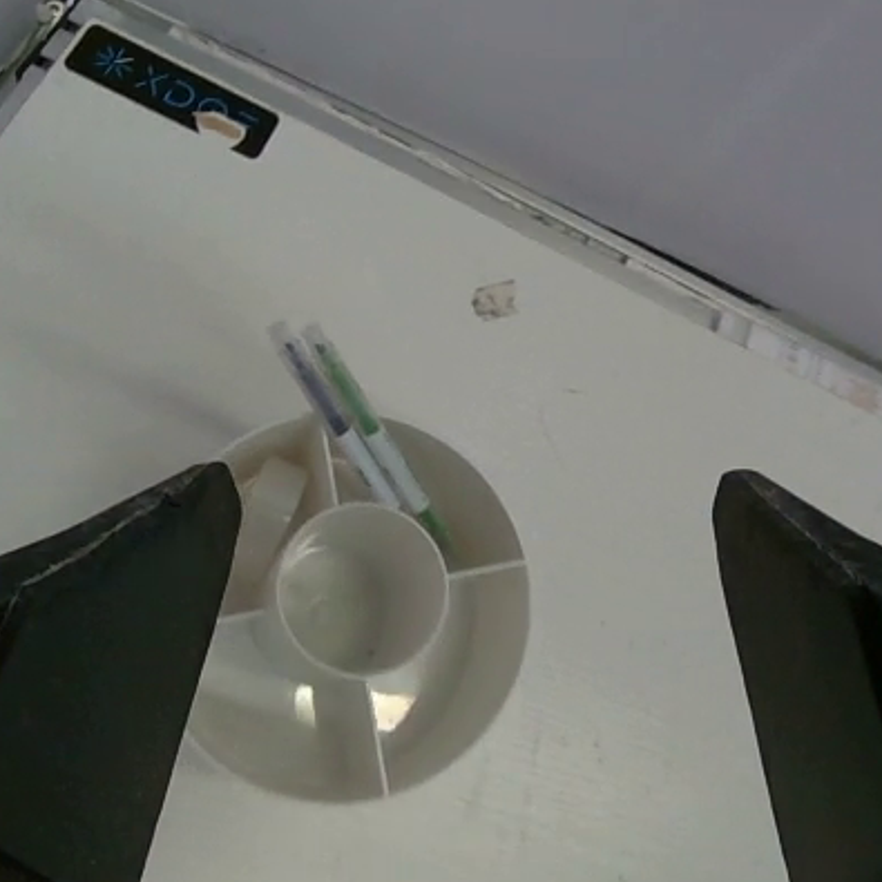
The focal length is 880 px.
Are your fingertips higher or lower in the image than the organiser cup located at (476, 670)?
higher
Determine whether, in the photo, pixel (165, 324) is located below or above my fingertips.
above
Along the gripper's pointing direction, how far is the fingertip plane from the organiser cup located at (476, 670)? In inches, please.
2.4
